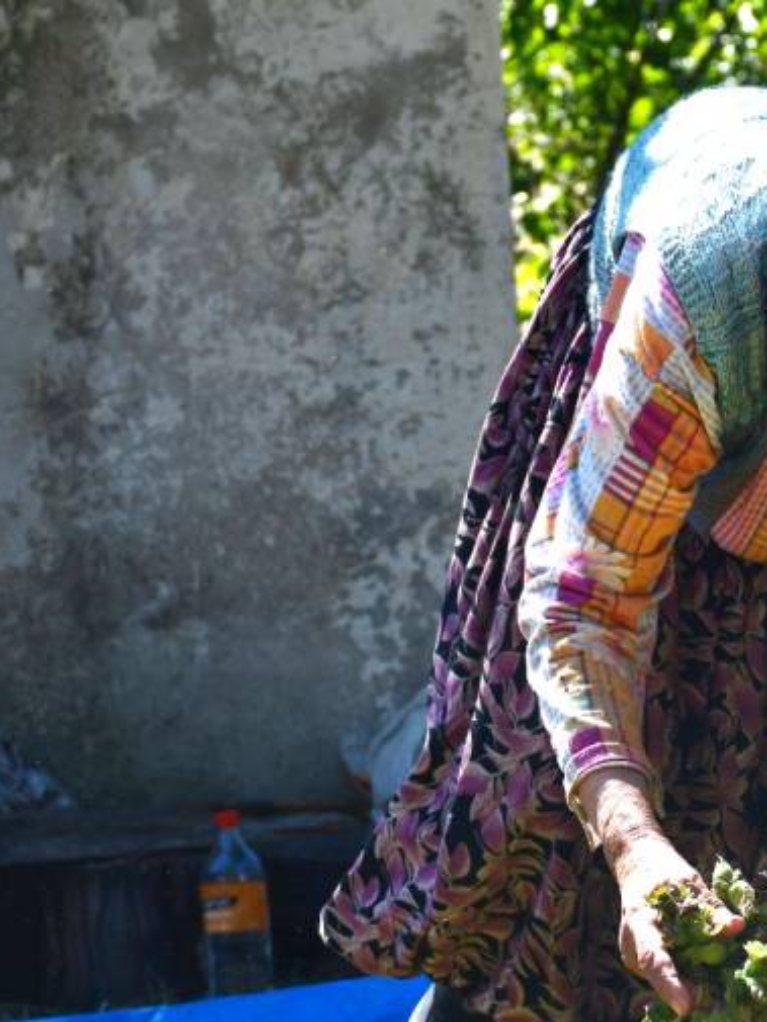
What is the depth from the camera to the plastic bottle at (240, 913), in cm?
518.0
